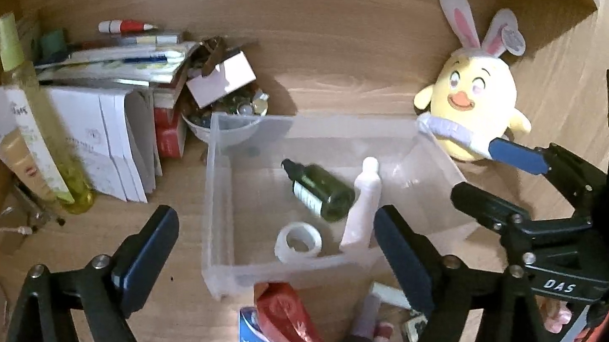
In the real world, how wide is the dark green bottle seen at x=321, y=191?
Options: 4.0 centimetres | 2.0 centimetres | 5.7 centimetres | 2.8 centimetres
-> 4.0 centimetres
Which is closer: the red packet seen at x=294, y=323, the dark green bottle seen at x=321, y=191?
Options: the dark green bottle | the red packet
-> the red packet
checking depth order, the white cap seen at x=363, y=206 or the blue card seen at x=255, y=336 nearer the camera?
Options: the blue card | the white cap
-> the blue card
